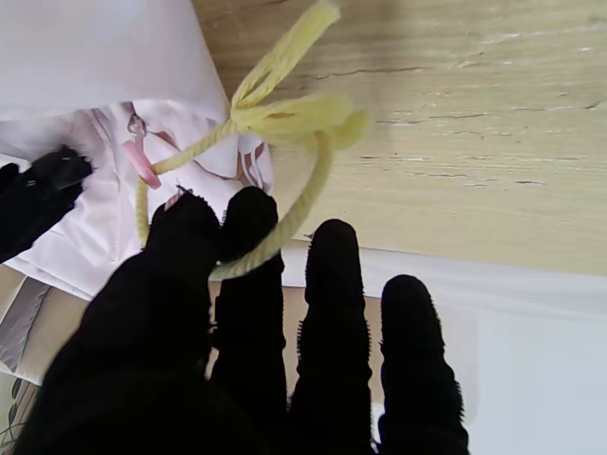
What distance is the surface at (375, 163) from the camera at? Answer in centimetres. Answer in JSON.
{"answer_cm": 23.7}
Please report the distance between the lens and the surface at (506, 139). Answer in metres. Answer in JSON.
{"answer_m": 0.191}
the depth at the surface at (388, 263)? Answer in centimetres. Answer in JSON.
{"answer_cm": 44.3}
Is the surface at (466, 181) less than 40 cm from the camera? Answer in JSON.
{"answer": true}
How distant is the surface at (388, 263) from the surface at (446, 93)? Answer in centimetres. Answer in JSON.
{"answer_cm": 30.1}
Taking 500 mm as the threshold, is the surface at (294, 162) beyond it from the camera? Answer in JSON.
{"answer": false}
